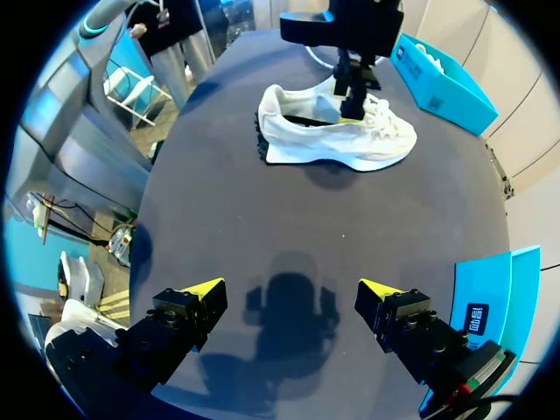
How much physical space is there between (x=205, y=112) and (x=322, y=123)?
0.286 m

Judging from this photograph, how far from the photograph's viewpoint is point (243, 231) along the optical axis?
275mm

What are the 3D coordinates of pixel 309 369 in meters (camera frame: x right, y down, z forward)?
(0.026, 0.239, 0.211)

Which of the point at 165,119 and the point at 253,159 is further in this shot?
the point at 165,119

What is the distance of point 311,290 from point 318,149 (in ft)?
0.689

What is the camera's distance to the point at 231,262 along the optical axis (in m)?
0.261

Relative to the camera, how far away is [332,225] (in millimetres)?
275

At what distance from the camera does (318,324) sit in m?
0.234

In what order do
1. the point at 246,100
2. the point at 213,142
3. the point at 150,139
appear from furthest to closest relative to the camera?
the point at 150,139, the point at 246,100, the point at 213,142

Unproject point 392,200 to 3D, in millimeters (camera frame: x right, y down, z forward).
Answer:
(171, -25, 283)

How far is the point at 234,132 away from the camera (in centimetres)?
33.1

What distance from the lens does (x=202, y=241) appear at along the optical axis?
27.1 cm

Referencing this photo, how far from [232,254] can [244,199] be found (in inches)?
3.48

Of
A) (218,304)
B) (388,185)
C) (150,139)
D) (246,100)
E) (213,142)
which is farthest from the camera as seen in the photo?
(150,139)

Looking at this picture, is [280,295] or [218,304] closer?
[218,304]

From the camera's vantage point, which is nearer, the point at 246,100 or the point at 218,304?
the point at 218,304

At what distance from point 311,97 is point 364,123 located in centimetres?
9.6

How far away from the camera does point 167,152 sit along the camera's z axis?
326mm

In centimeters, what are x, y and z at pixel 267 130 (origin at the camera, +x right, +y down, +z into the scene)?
(-3.7, -12.2, 24.6)

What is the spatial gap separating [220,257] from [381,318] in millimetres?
246

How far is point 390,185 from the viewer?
0.291m

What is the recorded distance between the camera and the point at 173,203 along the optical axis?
29.1 cm

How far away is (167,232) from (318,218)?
26.6 centimetres
